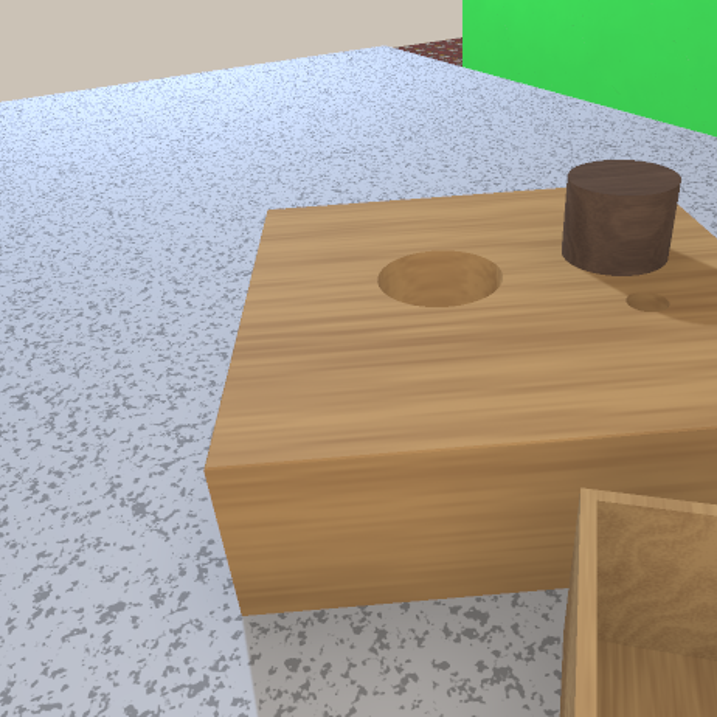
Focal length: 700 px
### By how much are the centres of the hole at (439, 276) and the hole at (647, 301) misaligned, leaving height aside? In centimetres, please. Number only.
7

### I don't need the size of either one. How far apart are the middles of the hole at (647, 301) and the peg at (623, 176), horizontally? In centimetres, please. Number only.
4

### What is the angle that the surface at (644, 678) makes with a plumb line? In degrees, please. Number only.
90

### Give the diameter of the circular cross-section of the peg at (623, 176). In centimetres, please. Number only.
4

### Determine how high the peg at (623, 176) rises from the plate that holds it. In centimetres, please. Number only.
3

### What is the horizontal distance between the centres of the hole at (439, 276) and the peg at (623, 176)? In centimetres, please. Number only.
7

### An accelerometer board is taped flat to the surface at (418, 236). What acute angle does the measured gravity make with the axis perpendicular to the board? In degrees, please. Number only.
0

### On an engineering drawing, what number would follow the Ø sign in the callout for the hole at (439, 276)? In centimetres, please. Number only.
5

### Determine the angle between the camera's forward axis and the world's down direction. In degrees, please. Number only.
57

